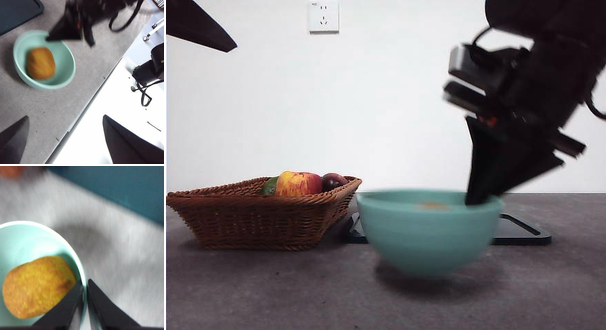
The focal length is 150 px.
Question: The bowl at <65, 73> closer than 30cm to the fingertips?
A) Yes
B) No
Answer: A) Yes

